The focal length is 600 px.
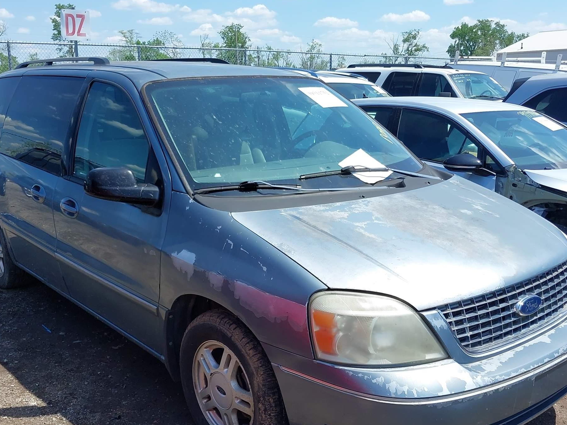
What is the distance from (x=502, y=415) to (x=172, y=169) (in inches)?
76.4

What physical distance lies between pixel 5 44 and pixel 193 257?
14.1m

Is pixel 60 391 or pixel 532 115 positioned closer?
pixel 60 391

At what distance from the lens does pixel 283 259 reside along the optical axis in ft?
8.30

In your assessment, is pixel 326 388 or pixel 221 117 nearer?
pixel 326 388

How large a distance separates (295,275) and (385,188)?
113cm

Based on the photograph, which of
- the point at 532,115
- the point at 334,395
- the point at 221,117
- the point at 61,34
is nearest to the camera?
the point at 334,395

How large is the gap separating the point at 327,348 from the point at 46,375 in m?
2.31

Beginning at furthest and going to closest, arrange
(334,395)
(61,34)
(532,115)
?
(61,34) > (532,115) > (334,395)

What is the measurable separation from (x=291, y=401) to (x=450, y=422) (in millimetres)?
632

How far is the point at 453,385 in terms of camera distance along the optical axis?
2346mm

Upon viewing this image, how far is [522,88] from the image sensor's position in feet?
25.6

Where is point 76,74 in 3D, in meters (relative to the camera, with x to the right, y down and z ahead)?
(-1.43, -0.95, 4.14)

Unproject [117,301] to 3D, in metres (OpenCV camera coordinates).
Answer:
(-0.98, 0.52, 3.49)

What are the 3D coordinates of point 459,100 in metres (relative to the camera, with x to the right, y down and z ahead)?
(1.79, -1.14, 6.27)

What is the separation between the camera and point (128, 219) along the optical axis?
10.8 feet

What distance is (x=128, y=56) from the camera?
1770 centimetres

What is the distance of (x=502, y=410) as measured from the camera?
2476 mm

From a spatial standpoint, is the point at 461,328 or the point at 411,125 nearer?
the point at 461,328

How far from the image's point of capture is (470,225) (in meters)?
3.00

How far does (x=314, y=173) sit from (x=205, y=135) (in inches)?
25.3

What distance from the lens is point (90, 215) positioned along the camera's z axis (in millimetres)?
3578

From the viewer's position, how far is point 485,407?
7.90 feet
